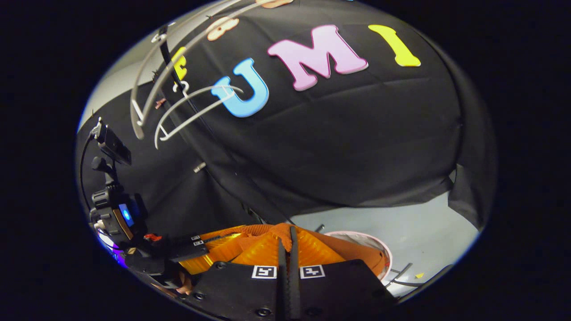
Give me the depth of the spot at pixel <318, 95>. Round it. Don't use digits. -> Fifty-two centimetres
Nearer to camera: the spot at pixel <315, 82>, or the spot at pixel <214, 155>? -> The spot at pixel <315, 82>
How far off is the spot at pixel <285, 208> from whoever took this picture? Round it. Don't use digits. -> One hundred twenty centimetres
Can you tell me whether the spot at pixel <213, 79> or the spot at pixel <361, 189> is closer to the camera? -> The spot at pixel <213, 79>
